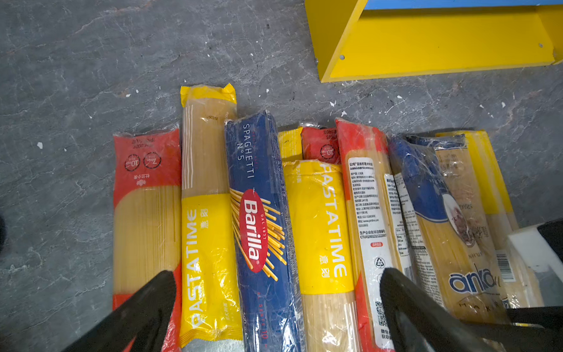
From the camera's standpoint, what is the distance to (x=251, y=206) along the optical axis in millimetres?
248

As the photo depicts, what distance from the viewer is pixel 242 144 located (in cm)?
26.8

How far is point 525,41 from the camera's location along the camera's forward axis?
41.9cm

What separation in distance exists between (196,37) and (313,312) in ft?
1.38

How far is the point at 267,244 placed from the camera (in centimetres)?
23.7

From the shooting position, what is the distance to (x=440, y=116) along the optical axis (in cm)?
37.7

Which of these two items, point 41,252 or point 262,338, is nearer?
point 262,338

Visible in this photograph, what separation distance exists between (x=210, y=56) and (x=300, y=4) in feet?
0.65

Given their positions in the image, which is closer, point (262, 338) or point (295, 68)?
point (262, 338)

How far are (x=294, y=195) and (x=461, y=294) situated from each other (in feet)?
0.65

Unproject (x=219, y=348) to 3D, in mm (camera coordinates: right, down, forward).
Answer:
(-77, 199, 277)

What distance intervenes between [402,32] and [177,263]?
1.686 ft

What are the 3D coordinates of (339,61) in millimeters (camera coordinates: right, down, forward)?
(100, -185, 358)

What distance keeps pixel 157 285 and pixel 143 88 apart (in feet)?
1.10

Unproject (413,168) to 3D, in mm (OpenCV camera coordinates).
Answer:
(168, -9, 272)

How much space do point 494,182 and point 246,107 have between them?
40.0 centimetres

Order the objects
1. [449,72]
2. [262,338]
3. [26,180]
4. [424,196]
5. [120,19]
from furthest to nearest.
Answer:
[449,72] → [120,19] → [26,180] → [424,196] → [262,338]

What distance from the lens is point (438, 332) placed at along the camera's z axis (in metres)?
0.07

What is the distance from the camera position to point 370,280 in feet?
0.79

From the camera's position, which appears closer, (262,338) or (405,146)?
(262,338)

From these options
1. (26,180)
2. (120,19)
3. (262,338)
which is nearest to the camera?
(262,338)

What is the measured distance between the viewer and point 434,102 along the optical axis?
1.249ft

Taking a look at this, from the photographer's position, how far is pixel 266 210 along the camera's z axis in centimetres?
24.6
